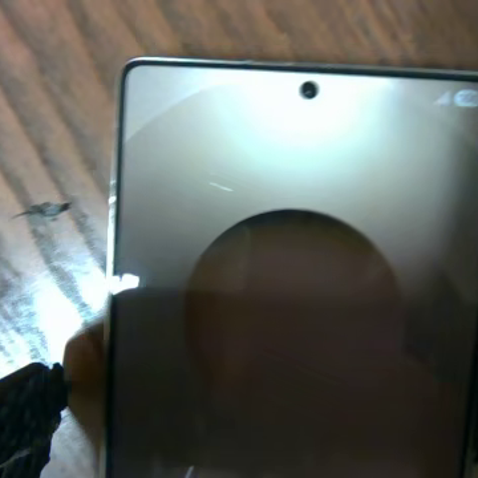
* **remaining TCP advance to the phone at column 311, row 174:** 15 millimeters
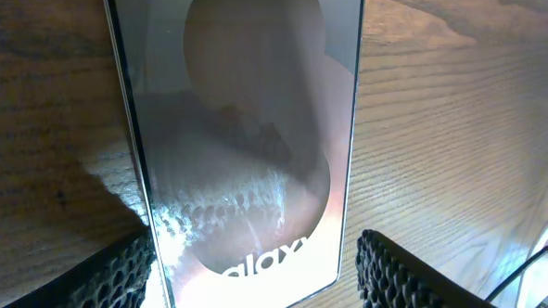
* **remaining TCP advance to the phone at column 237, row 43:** 19 millimeters
